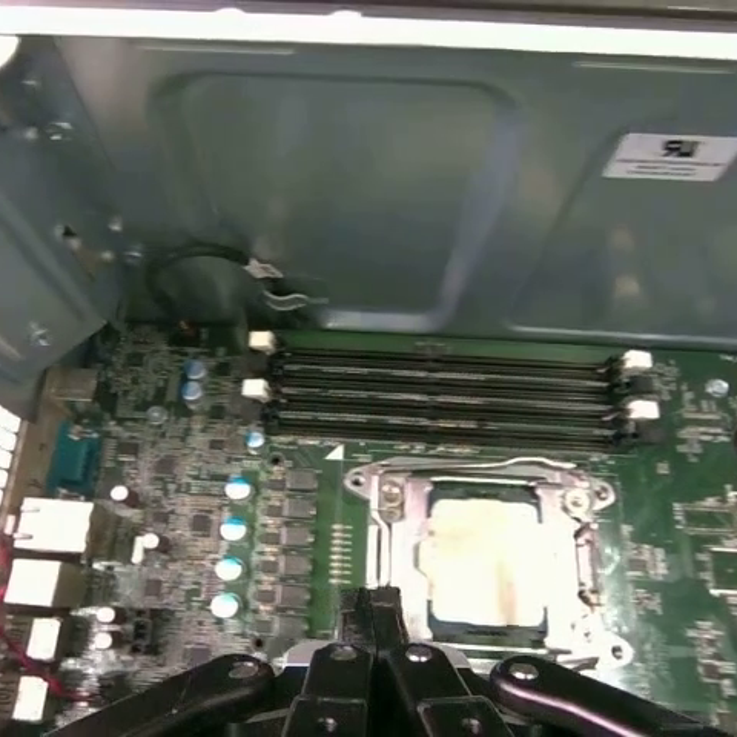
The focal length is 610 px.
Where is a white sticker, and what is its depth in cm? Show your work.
Location: (644, 154)
Endpoints: (614, 154), (735, 159)
Span in the image = √((735 - 614)² + (159 - 154)²) = 121 px
Physical span ≈ 3.1 cm
Distance = focal length · physical span / span in the image = 610 · 3.1 / 121 = 15.6 cm
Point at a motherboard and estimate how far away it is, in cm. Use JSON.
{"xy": [602, 510], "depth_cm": 23.3}
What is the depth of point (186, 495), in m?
0.23
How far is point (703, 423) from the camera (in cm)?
24.6
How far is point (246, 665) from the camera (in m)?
0.10
